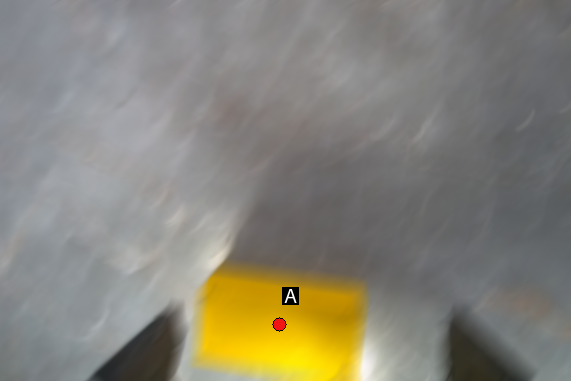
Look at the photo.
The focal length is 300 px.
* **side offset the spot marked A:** left: 0.4 inches
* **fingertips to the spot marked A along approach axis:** 0.3 inches
